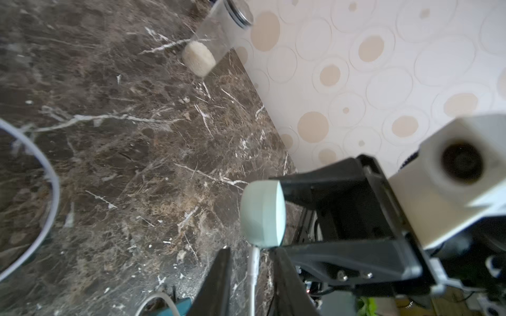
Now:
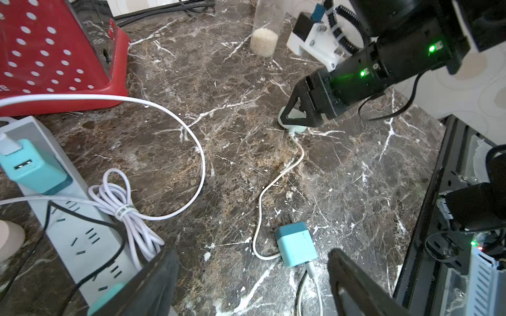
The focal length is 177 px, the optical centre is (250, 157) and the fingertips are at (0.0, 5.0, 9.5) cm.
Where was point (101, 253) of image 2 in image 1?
out of view
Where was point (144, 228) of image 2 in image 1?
out of view
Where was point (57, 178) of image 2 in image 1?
out of view
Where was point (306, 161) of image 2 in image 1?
[209, 212]
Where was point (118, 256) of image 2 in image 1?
out of view
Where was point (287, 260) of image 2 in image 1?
out of view
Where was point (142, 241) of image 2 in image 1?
out of view
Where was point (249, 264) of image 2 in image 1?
out of view
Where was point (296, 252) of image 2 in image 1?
out of view
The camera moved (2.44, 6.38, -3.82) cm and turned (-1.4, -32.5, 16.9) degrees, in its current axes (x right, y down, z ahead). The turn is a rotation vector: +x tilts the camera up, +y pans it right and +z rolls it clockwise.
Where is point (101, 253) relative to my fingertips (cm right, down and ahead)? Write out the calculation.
In image 1: out of view, so can't triangulate
Depth by eye ≈ 18.2 cm
Right of the camera ≈ -15.4 cm
Down from the camera ≈ 9.2 cm
Offset = (right, down, depth) − fingertips = (-15.4, 9.2, 18.2) − (0.0, 5.0, 9.5) = (-15.4, 4.2, 8.7) cm
If I closed now, would that point be between the fingertips? no
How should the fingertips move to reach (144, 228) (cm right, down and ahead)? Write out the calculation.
In image 1: out of view, so can't triangulate
Depth by eye ≈ 18.5 cm
Right of the camera ≈ -11.1 cm
Down from the camera ≈ 7.0 cm
Offset = (right, down, depth) − fingertips = (-11.1, 7.0, 18.5) − (0.0, 5.0, 9.5) = (-11.1, 2.0, 9.0) cm
If I closed now, would that point be between the fingertips? no
